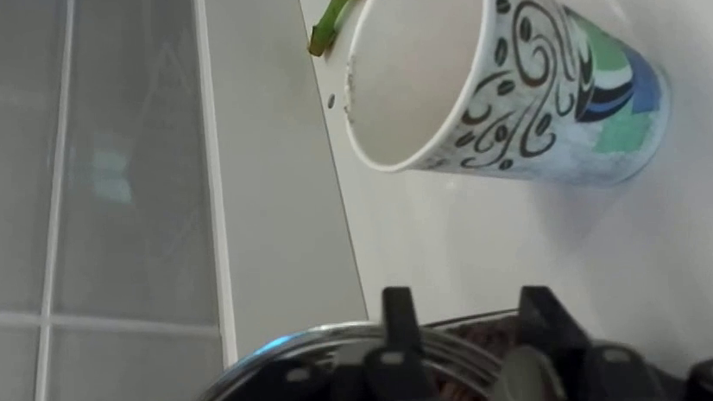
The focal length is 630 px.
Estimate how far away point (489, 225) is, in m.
0.344
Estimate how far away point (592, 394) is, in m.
0.116
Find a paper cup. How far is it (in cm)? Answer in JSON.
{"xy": [498, 91], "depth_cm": 20.4}
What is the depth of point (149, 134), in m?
0.443
